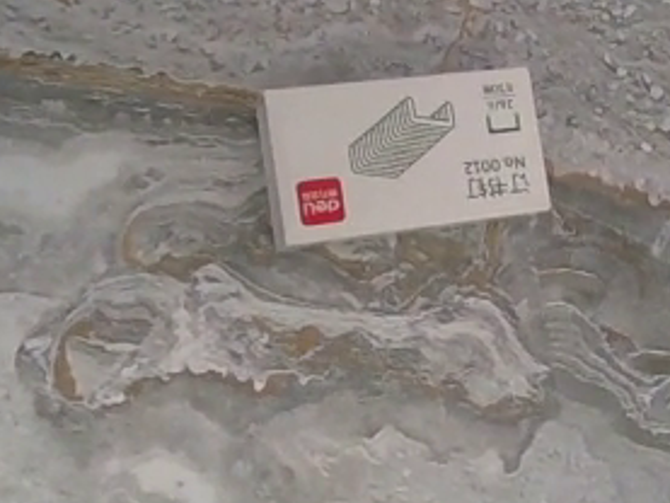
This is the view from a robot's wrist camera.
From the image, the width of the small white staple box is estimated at 2.9cm.
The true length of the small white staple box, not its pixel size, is 5.5cm.
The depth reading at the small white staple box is 18.4cm.
